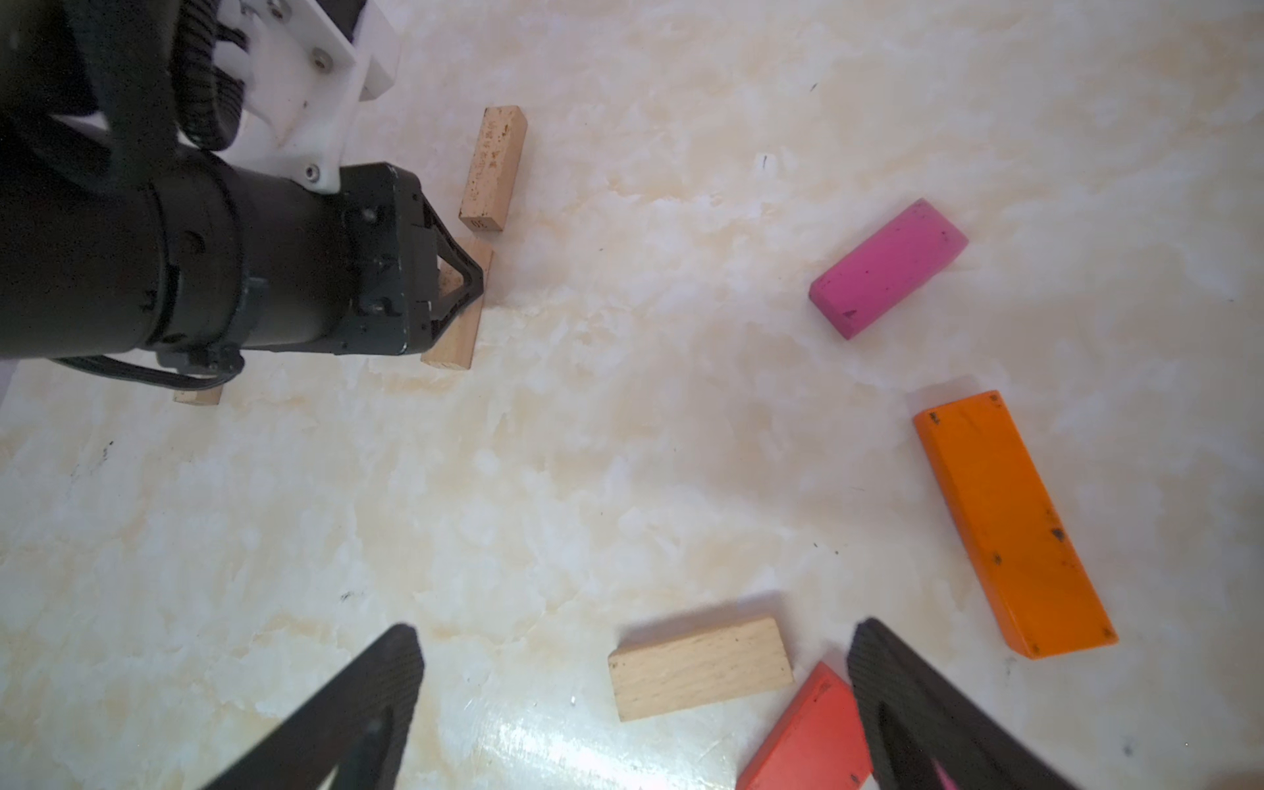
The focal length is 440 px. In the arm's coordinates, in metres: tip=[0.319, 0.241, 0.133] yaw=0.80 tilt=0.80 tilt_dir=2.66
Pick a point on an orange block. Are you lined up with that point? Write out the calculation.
Orange block: pixel (1012, 521)
Where the gripper would land if lowered straight down: (702, 591)
Offset right in the picture ~ 0.119 m
Offset up in the picture ~ 0.028 m
Picture right, in the arm's axes = (cos(yaw), sin(yaw)) = (cos(0.80), sin(0.80)) = (0.697, 0.717)
Picture up, in the arm's axes = (-sin(yaw), cos(yaw)) = (-0.717, 0.697)
Move = offset right * picture right + offset up * picture up = 0.119 * (0.697, 0.717) + 0.028 * (-0.717, 0.697) = (0.063, 0.105) m
New position = tip + move = (0.319, 0.241) + (0.063, 0.105) = (0.382, 0.346) m
Distance to move = sqrt(0.063**2 + 0.105**2) = 0.122 m
Lined up (within 0.02 m)? 0.122 >= 0.02, so no
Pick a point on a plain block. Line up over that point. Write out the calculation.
Plain block: pixel (702, 666)
Where the gripper would land if lowered straight down: (702, 591)
Offset right in the picture ~ 0.000 m
Offset up in the picture ~ -0.026 m
Picture right, in the arm's axes = (cos(yaw), sin(yaw)) = (cos(0.80), sin(0.80)) = (0.697, 0.717)
Picture up, in the arm's axes = (-sin(yaw), cos(yaw)) = (-0.717, 0.697)
Move = offset right * picture right + offset up * picture up = 0.000 * (0.697, 0.717) + (-0.026) * (-0.717, 0.697) = (0.019, -0.018) m
New position = tip + move = (0.319, 0.241) + (0.019, -0.018) = (0.338, 0.223) m
Distance to move = sqrt(0.019**2 + (-0.018)**2) = 0.026 m
Lined up before moving (within 0.02 m)? 0.026 >= 0.02, so no
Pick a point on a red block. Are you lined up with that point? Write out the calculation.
Red block: pixel (811, 732)
Where the gripper would land if lowered straight down: (702, 591)
Offset right in the picture ~ 0.041 m
Offset up in the picture ~ -0.045 m
Picture right, in the arm's axes = (cos(yaw), sin(yaw)) = (cos(0.80), sin(0.80)) = (0.697, 0.717)
Picture up, in the arm's axes = (-sin(yaw), cos(yaw)) = (-0.717, 0.697)
Move = offset right * picture right + offset up * picture up = 0.041 * (0.697, 0.717) + (-0.045) * (-0.717, 0.697) = (0.061, -0.002) m
New position = tip + move = (0.319, 0.241) + (0.061, -0.002) = (0.380, 0.239) m
Distance to move = sqrt(0.061**2 + (-0.002)**2) = 0.061 m
Lined up (within 0.02 m)? 0.061 >= 0.02, so no
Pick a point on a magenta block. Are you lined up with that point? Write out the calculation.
Magenta block: pixel (890, 268)
Where the gripper would land if lowered straight down: (702, 591)
Offset right in the picture ~ 0.092 m
Offset up in the picture ~ 0.131 m
Picture right, in the arm's axes = (cos(yaw), sin(yaw)) = (cos(0.80), sin(0.80)) = (0.697, 0.717)
Picture up, in the arm's axes = (-sin(yaw), cos(yaw)) = (-0.717, 0.697)
Move = offset right * picture right + offset up * picture up = 0.092 * (0.697, 0.717) + 0.131 * (-0.717, 0.697) = (-0.030, 0.157) m
New position = tip + move = (0.319, 0.241) + (-0.030, 0.157) = (0.289, 0.398) m
Distance to move = sqrt((-0.030)**2 + 0.157**2) = 0.160 m
Lined up (within 0.02 m)? 0.160 >= 0.02, so no
